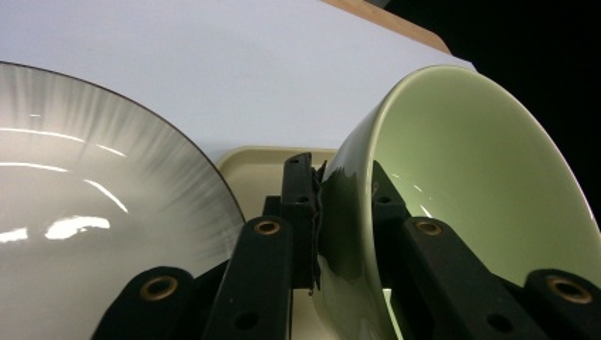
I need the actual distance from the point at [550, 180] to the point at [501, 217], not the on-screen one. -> 3.0 centimeters.
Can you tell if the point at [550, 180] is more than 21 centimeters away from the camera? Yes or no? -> No.
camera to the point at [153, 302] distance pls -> 5.5 centimeters.
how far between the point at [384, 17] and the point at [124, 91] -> 48.9 centimeters.
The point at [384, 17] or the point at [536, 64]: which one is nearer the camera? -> The point at [384, 17].
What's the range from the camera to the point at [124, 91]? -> 18.4 centimeters.
